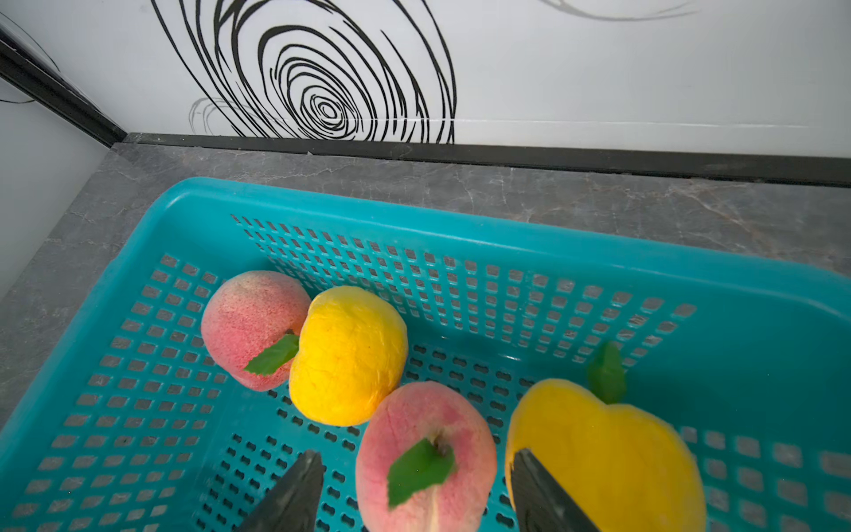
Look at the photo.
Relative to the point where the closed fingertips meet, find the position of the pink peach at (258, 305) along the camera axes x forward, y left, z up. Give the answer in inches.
3.8, 4.2, 1.0
